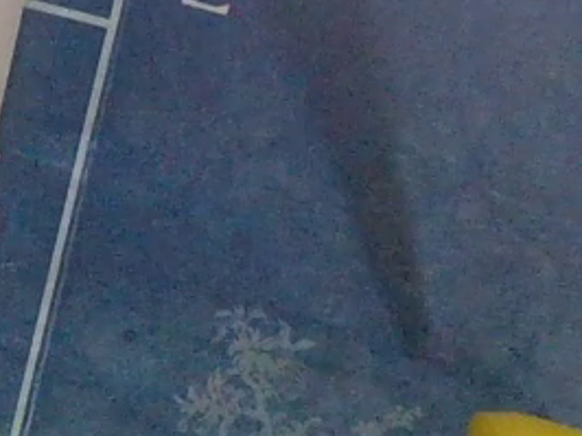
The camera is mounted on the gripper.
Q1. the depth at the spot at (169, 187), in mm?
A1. about 87 mm

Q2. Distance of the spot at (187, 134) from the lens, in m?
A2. about 0.086 m

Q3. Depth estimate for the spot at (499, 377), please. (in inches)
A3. about 3.9 in

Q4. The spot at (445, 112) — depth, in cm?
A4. about 8.9 cm

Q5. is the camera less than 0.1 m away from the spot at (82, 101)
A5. yep

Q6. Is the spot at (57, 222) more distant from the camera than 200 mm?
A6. nope

